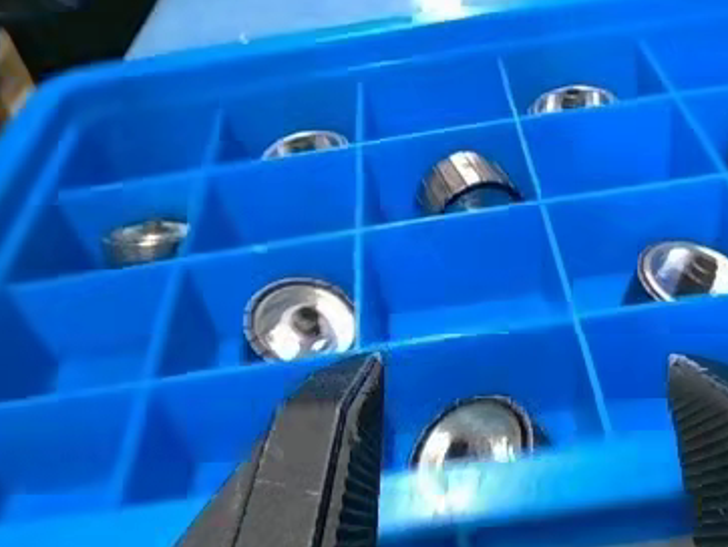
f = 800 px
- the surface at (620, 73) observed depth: 294 mm
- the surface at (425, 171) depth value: 266 mm
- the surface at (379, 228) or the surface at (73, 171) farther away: The surface at (73, 171)
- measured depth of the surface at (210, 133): 314 mm
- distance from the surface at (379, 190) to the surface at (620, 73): 107 mm
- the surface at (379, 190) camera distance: 268 mm
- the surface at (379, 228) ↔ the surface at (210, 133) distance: 110 mm
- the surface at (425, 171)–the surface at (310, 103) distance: 65 mm
